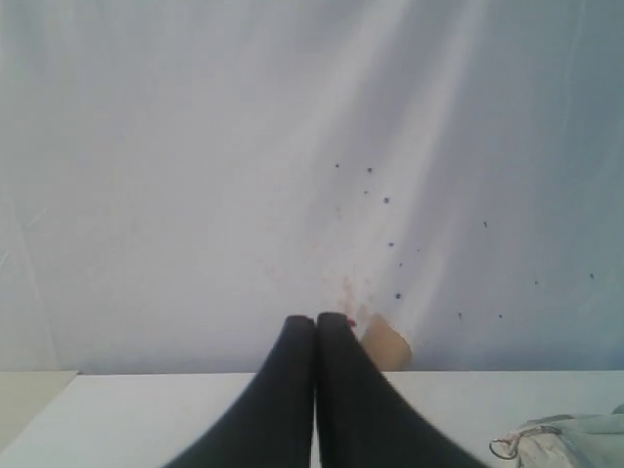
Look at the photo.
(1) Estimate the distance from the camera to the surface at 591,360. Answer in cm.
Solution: about 100.3cm
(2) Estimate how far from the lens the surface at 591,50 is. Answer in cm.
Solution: about 77.2cm
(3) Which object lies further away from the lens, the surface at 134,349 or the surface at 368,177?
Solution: the surface at 134,349
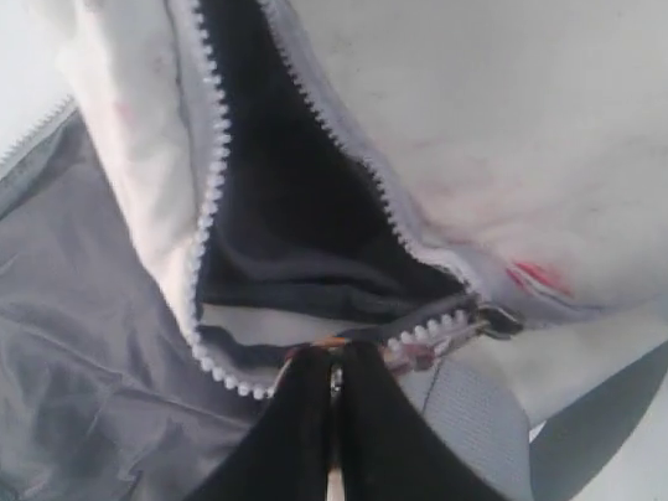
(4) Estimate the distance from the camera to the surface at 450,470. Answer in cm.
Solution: about 7.7cm
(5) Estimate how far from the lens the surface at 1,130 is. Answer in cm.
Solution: about 30.1cm
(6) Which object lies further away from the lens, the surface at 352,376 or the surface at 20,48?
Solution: the surface at 20,48
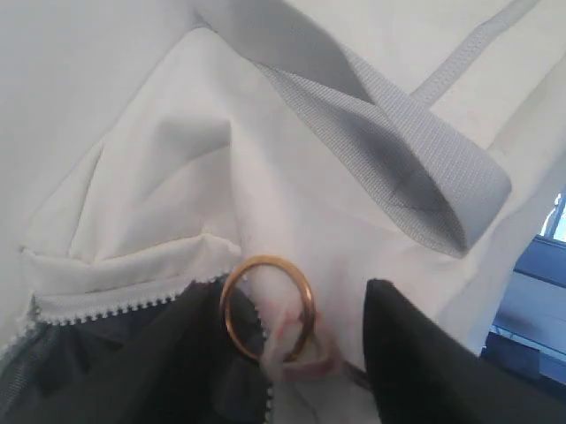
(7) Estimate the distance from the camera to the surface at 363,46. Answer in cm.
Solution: about 20.6cm
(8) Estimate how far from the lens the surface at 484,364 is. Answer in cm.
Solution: about 7.8cm
